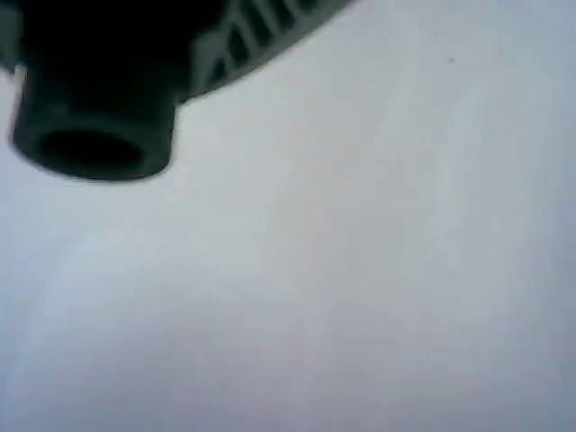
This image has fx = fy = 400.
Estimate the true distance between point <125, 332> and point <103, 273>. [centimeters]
3.5 centimeters.
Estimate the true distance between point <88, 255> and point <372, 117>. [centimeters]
16.1 centimeters.
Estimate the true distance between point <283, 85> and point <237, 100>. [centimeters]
2.3 centimeters.
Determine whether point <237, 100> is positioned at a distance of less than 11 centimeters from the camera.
No.
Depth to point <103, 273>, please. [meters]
0.215 meters.
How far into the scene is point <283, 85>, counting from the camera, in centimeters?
19.2 centimeters.
